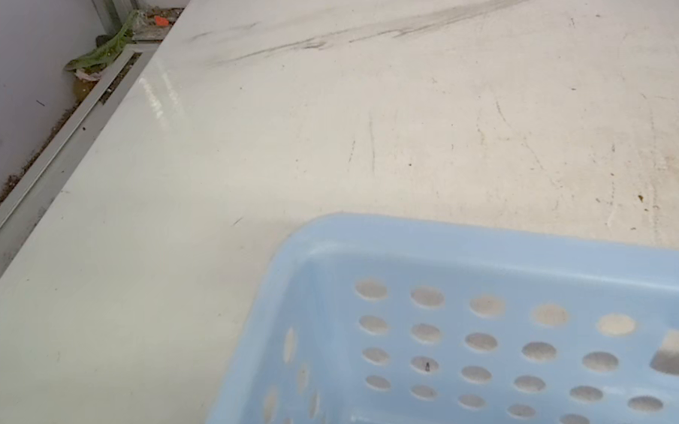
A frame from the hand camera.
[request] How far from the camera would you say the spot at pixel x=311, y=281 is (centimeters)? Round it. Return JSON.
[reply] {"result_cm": 14}
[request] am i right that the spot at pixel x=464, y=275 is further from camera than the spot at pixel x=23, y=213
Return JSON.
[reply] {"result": false}
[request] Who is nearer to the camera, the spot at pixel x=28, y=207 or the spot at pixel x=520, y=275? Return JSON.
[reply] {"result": "spot at pixel x=520, y=275"}
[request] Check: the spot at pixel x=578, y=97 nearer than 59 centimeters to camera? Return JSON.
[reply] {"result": true}
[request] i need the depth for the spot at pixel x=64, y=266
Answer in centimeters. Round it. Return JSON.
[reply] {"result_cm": 25}
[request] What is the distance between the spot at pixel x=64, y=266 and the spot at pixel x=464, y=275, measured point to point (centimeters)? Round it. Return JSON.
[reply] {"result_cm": 20}
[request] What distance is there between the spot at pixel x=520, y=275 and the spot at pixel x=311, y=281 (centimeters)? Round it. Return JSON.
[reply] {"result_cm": 6}
